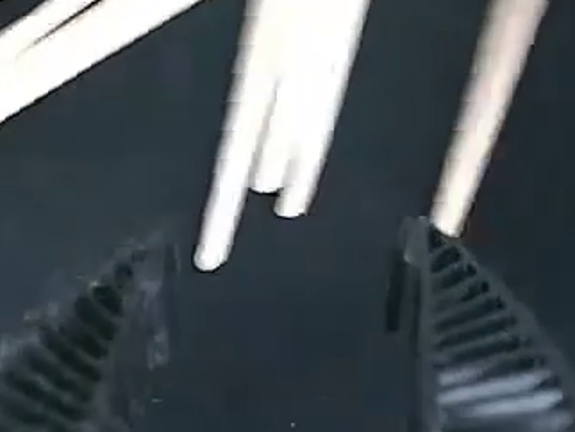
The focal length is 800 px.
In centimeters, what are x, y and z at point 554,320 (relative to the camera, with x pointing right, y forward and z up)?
(9.0, 27.9, -3.5)

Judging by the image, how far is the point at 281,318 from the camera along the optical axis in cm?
24.4

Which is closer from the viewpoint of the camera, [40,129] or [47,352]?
[47,352]

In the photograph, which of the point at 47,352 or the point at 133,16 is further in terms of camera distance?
the point at 133,16

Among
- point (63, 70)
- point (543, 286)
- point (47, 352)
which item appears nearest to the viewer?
point (47, 352)

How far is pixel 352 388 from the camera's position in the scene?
25.9cm

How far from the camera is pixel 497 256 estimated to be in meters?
0.264

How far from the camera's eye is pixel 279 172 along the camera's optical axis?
0.231 meters

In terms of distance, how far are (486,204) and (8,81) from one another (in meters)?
0.149

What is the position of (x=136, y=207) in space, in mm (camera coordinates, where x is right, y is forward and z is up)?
(-41, 220, 2)

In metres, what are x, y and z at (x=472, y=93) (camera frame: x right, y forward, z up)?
(0.057, 0.246, 0.038)

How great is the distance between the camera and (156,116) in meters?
0.215

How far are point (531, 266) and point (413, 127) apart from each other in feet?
0.218

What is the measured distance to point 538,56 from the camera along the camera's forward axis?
251mm

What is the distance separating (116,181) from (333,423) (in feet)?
0.346

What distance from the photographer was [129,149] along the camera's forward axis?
21.5cm

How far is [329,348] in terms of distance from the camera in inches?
9.93

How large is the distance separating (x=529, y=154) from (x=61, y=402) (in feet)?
0.643

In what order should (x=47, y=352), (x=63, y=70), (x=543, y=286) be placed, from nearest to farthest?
1. (x=47, y=352)
2. (x=63, y=70)
3. (x=543, y=286)

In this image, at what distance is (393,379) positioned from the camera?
26.3 centimetres

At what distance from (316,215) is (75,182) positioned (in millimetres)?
71

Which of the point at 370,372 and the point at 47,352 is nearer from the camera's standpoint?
the point at 47,352
